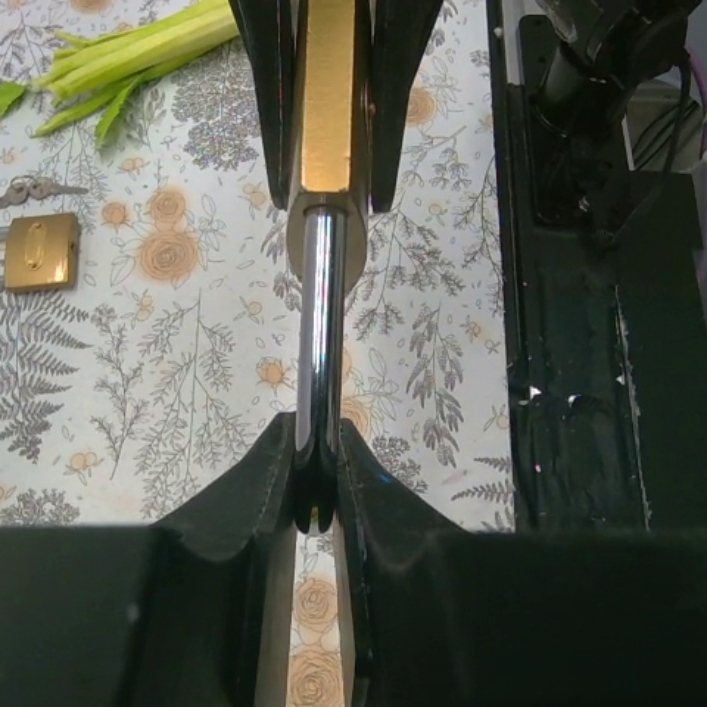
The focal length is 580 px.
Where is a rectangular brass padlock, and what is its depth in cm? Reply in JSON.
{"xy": [41, 254], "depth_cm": 39.8}
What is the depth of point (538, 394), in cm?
36.8
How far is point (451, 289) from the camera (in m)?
0.39
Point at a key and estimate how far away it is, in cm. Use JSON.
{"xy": [18, 190], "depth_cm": 43.1}
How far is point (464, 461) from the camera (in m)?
0.35
